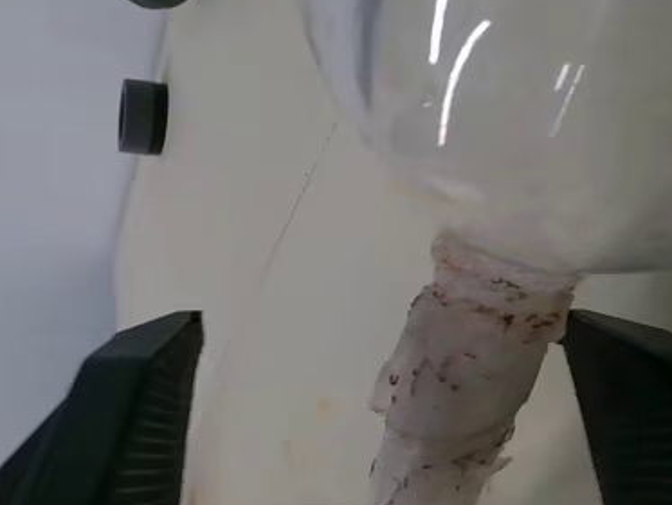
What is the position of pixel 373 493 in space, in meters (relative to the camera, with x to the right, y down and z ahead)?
(0.006, 0.037, 0.108)

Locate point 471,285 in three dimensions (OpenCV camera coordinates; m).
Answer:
(0.017, 0.004, 0.088)

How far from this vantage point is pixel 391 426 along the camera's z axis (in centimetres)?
10.0

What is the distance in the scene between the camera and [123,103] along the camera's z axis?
1.873 ft

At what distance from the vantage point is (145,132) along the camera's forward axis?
22.33 inches

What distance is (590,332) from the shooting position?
0.101 meters

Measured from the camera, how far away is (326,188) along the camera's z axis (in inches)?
10.05

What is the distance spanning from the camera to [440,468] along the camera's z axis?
97mm

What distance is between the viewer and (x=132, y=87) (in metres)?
0.559

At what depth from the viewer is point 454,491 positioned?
0.327ft

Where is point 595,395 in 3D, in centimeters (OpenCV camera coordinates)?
(3.6, 2.0, 10.1)

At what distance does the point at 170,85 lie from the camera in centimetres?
56.7
